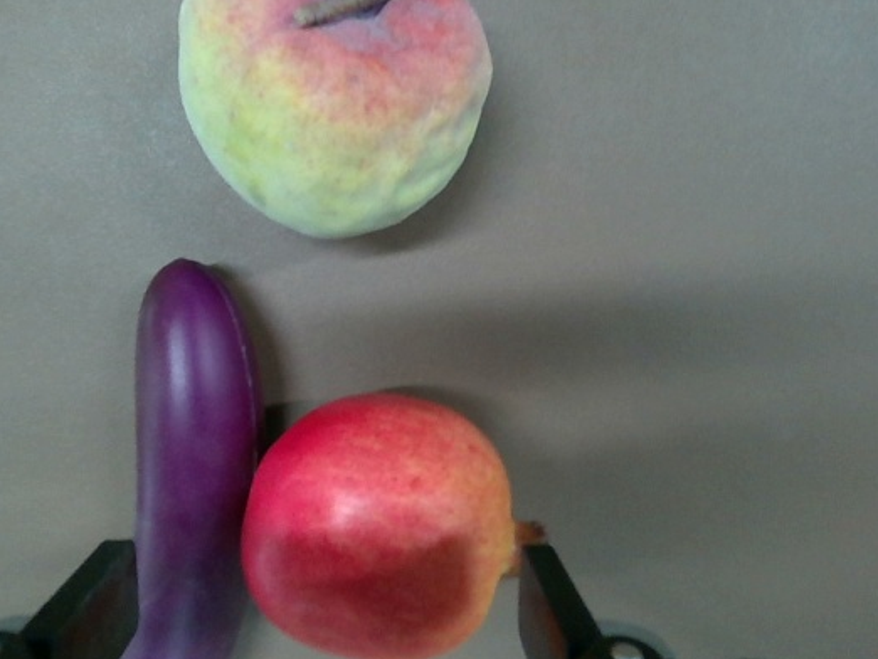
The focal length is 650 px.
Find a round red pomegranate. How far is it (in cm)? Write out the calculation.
Position in the image: (379, 528)
Edge pixels: (356, 657), (408, 397)
Apparent size = √((408 - 356)² + (657 - 397)²) = 265 px
Actual size ≈ 6.9 cm
Depth = focal length · actual size / apparent size = 650 · 6.9 / 265 = 16.9 cm
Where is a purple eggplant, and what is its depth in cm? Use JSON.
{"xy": [199, 394], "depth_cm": 18.6}
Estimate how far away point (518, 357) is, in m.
0.22
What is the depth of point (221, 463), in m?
0.19
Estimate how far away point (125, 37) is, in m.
0.21
